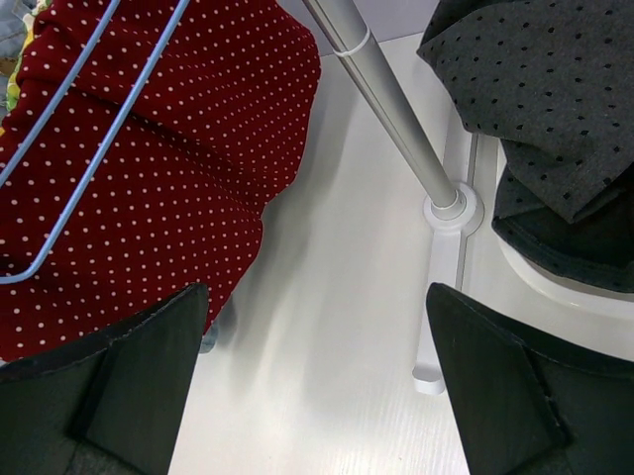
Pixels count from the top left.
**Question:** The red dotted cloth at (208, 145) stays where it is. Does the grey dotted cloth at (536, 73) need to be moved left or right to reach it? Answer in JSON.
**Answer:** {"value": "left"}

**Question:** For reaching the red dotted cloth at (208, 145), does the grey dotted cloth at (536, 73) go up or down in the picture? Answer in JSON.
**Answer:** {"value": "down"}

